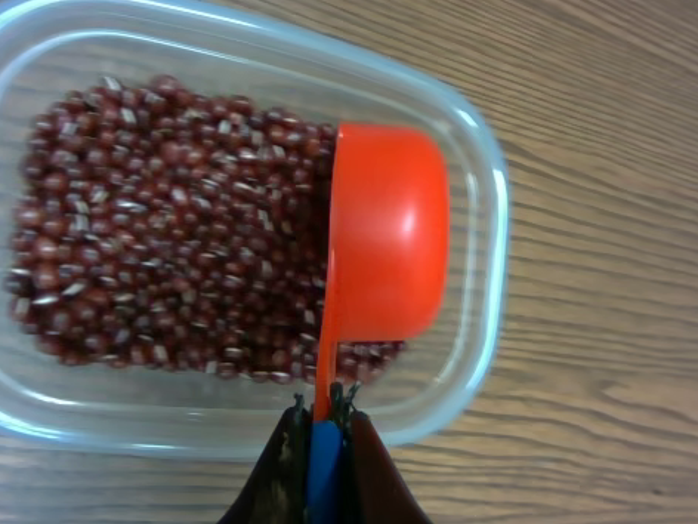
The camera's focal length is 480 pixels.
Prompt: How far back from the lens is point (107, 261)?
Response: 14.5 centimetres

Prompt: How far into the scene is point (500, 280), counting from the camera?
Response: 15.7 centimetres

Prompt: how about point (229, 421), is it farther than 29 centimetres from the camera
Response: no

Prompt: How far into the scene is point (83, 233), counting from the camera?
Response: 14.1 centimetres

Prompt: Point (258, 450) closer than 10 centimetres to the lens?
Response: no

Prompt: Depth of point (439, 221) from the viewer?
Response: 11.6 centimetres

